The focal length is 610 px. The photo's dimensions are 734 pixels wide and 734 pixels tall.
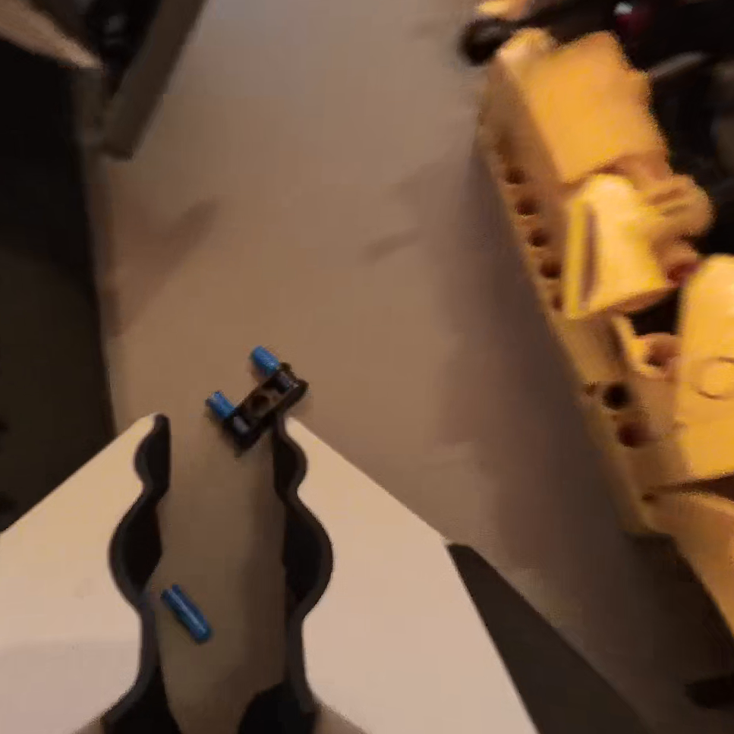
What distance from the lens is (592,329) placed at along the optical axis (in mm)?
140

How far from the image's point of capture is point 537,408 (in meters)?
0.150

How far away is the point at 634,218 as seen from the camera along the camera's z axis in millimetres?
115

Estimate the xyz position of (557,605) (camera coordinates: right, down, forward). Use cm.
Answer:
(4.0, 5.3, 13.7)

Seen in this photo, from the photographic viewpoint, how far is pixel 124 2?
109 mm

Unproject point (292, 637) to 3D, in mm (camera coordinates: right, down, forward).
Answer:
(-10, 35, 74)

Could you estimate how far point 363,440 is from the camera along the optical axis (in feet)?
0.500

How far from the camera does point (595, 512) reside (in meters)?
0.142

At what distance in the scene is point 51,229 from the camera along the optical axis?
166 mm

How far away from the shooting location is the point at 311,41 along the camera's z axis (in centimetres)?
18.6

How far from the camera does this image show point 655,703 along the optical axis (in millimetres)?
130

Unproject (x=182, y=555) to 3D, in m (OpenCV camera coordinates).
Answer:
(-0.048, 0.049, 0.148)
